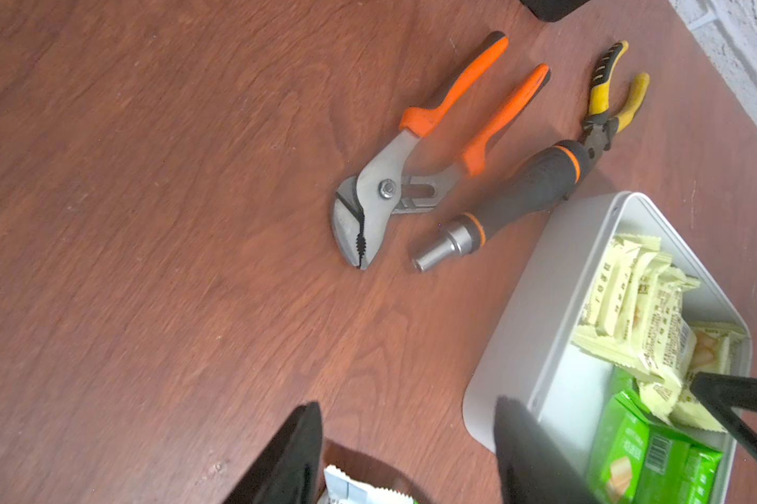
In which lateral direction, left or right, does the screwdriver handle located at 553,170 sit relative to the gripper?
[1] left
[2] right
2
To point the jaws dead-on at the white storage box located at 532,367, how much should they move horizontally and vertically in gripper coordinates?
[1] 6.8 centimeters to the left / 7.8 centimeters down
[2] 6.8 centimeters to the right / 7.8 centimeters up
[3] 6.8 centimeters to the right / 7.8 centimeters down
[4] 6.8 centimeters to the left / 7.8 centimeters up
3
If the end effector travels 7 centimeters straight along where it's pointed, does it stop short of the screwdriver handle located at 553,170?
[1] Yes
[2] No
1
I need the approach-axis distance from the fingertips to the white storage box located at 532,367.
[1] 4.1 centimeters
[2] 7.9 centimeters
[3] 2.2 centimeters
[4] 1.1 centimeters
2
